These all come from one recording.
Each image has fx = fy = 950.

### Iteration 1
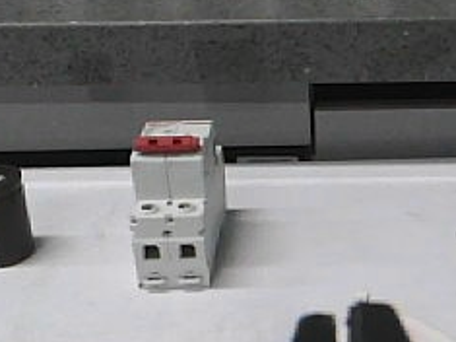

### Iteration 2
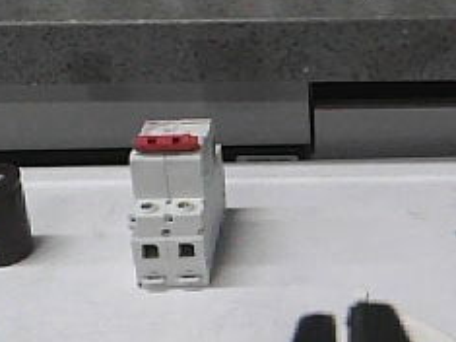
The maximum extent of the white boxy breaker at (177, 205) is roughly 8.3 cm.
